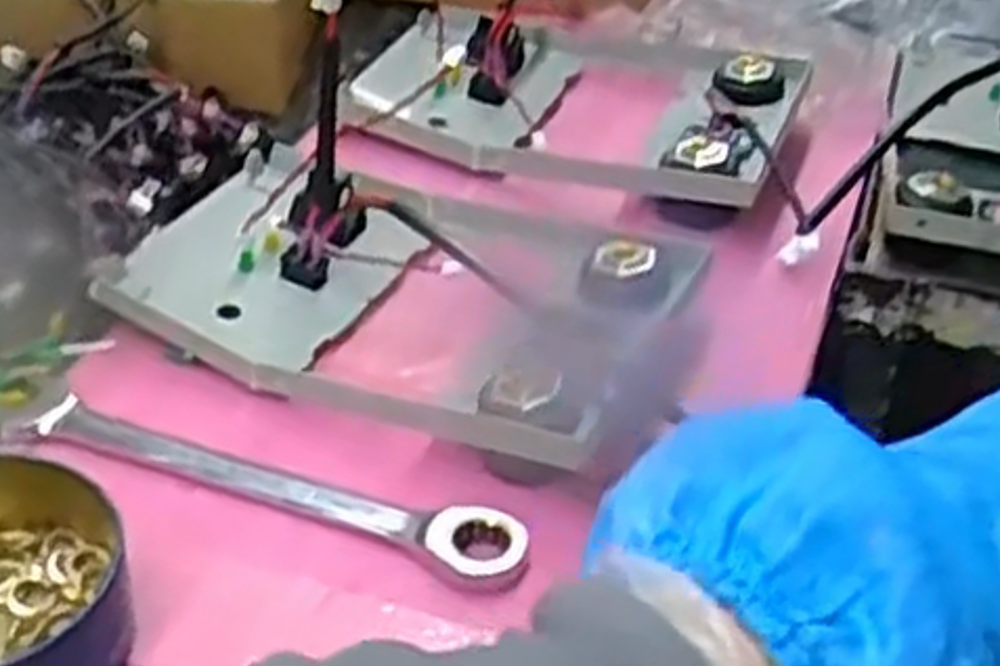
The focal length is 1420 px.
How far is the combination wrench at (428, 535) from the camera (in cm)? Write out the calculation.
Edges: (11, 423), (528, 562)
Physical span parallel to the image plane ≈ 19.8 cm
Apparent span = sqrt((528 - 11)^2 + (562 - 423)^2) = 535 px
Depth = focal length * physical span / apparent span = 1420 * 19.8 / 535 = 52.6 cm
